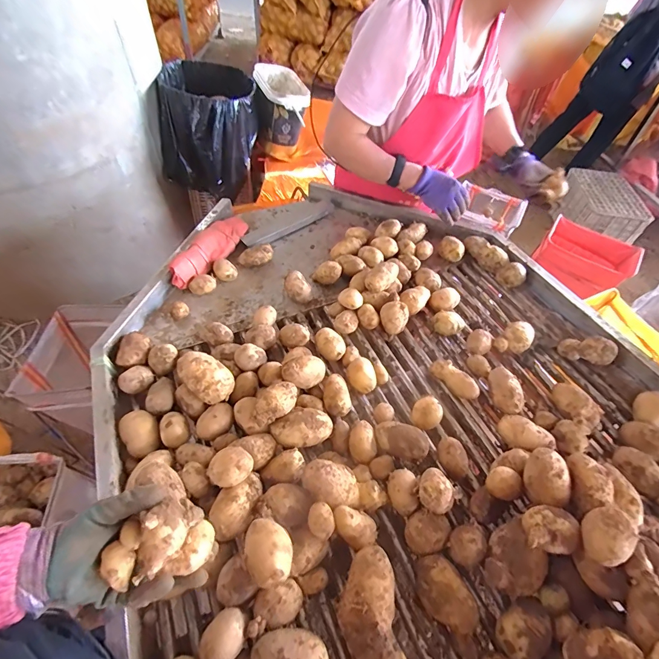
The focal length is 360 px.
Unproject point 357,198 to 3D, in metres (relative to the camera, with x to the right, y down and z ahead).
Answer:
(0.086, -0.400, 1.106)

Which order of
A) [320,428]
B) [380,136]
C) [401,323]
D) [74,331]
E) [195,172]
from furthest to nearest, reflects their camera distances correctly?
[195,172], [74,331], [380,136], [401,323], [320,428]

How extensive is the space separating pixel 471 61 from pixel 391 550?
975mm

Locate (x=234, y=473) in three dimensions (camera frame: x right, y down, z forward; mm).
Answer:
(-135, 206, 519)

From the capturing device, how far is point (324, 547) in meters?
0.518

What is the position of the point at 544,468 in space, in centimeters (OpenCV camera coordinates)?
(30.2, 19.6, 51.1)

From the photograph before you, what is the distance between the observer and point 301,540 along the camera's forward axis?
514 mm

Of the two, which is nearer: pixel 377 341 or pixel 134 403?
pixel 134 403

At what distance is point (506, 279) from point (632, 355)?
0.982 feet

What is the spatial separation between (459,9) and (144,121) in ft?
4.169

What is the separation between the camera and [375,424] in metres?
0.664

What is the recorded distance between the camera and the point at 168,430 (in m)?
0.599

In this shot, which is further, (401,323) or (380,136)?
(380,136)

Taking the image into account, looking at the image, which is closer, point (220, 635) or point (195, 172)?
point (220, 635)

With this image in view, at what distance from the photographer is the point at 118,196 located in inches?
58.01

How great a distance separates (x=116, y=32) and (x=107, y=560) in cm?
165.1

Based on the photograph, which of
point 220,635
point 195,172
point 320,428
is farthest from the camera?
point 195,172

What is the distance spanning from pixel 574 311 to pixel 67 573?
996 millimetres

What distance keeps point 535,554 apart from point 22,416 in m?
1.880

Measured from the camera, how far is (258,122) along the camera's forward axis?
1608 mm

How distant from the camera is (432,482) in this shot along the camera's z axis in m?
0.529

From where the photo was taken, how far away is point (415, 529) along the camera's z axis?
53.4 centimetres

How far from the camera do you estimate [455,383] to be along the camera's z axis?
70.5 centimetres
